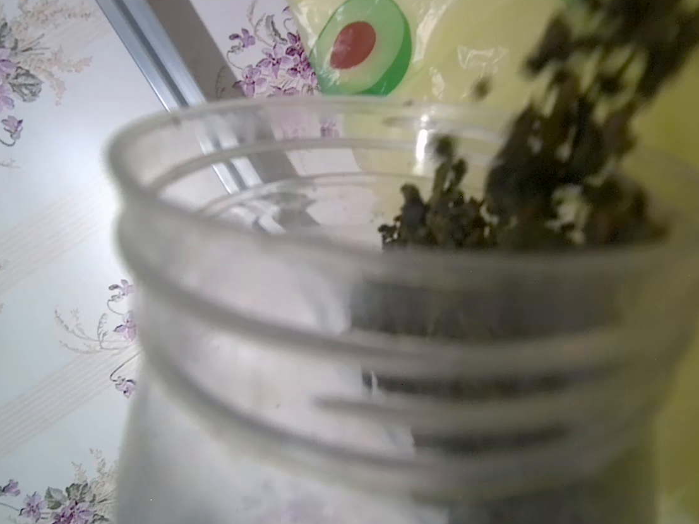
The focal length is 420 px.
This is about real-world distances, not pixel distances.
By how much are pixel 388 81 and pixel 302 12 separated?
0.044 metres

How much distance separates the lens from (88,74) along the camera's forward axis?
1.223ft

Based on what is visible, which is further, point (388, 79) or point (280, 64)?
point (280, 64)

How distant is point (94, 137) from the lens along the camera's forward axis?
0.379m

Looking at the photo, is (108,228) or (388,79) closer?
(388,79)

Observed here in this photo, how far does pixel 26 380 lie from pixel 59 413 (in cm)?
3.9

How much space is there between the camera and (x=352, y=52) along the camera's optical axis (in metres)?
0.182

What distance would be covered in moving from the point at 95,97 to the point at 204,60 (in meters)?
0.095

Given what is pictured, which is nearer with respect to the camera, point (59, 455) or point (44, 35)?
point (44, 35)

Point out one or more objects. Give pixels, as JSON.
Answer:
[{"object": "open jar", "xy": [400, 399]}]

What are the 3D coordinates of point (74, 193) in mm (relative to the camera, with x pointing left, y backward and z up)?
(236, -384, 55)

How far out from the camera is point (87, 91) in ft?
1.228

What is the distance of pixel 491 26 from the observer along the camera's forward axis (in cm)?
16.9

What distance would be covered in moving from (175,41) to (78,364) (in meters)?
0.283

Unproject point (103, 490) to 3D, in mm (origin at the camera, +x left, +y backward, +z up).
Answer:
(235, -418, -206)

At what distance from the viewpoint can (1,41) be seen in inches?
14.35

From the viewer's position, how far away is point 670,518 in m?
0.091

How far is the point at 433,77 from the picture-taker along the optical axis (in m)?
0.177
